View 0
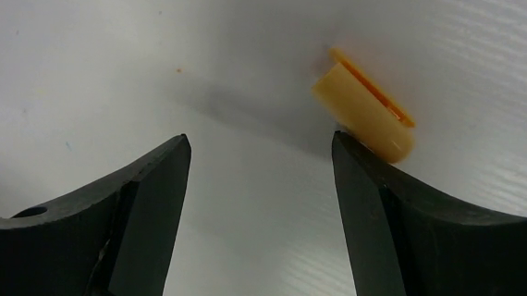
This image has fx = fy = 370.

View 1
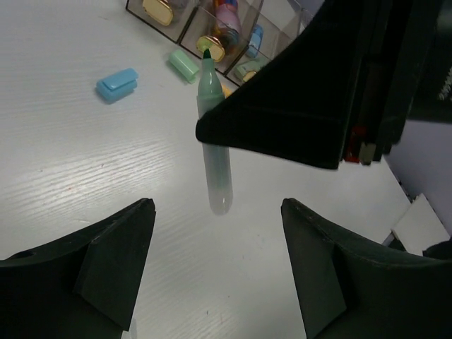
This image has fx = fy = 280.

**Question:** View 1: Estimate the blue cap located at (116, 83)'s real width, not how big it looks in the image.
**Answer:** ~2.5 cm

